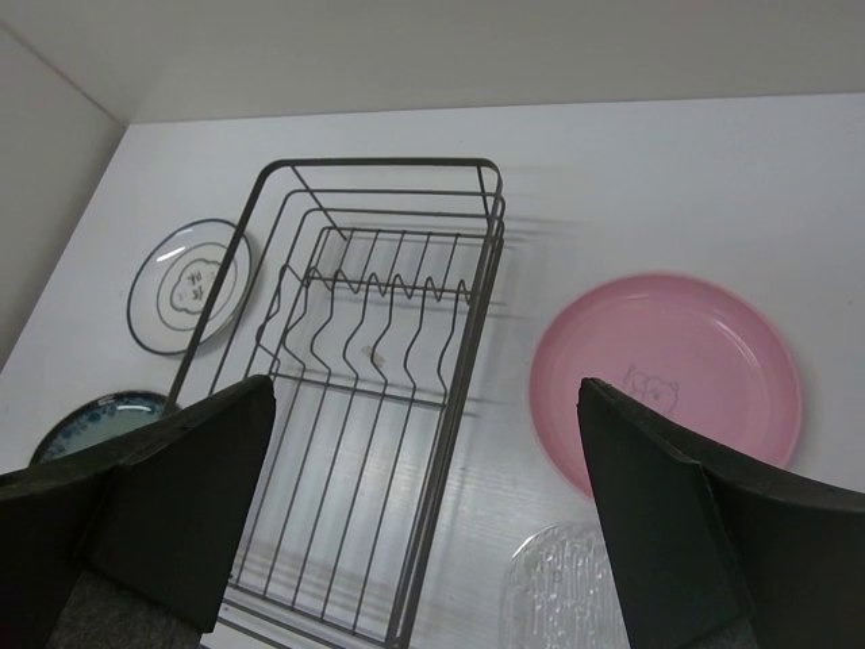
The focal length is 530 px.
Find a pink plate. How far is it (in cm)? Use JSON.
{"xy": [671, 338], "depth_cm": 43.8}
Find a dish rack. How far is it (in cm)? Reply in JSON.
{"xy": [361, 314], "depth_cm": 55.1}
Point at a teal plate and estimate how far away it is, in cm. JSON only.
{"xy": [112, 415], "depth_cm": 60.2}
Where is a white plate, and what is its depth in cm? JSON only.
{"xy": [169, 291], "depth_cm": 65.4}
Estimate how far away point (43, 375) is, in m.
0.675
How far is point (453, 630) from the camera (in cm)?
41.3
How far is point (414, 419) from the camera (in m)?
0.489
